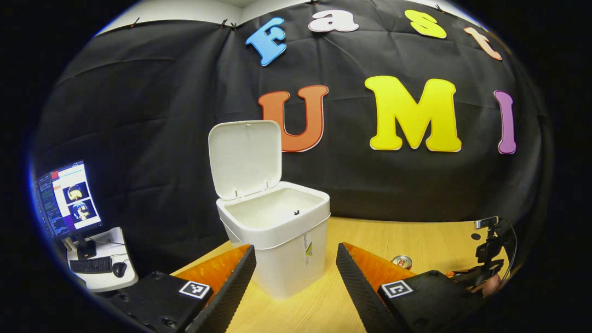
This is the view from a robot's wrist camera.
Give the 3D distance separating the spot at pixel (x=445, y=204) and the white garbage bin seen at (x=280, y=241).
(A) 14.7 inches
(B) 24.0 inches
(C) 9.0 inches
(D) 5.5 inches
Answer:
B
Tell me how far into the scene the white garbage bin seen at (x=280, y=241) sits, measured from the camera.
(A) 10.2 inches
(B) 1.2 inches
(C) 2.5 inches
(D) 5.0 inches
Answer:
A
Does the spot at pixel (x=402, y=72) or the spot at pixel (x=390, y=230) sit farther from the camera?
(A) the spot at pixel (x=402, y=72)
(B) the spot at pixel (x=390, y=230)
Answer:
B
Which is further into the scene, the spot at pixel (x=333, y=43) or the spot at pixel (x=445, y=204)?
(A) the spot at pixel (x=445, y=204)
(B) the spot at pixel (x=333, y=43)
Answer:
B
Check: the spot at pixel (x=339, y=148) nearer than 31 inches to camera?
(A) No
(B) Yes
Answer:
B
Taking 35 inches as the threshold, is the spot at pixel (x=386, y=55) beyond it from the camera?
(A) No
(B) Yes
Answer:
A
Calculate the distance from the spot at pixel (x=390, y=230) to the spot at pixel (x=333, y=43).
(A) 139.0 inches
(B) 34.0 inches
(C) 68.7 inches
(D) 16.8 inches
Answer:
B
